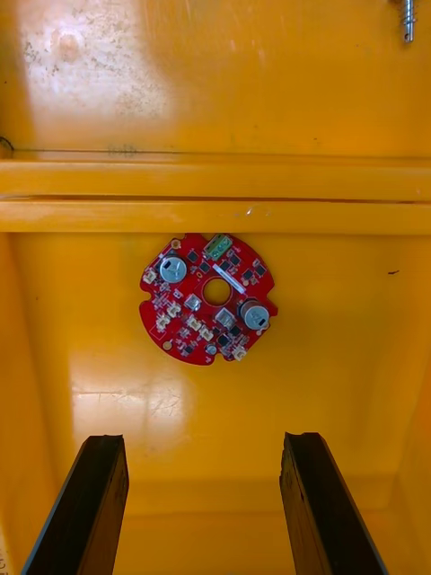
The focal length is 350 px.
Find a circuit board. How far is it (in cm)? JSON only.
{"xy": [177, 312], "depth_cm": 23.8}
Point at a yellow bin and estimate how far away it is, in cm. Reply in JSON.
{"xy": [323, 142], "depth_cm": 21.8}
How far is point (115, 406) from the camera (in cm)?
27.7
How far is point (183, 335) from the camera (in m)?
0.241
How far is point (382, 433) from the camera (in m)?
0.295
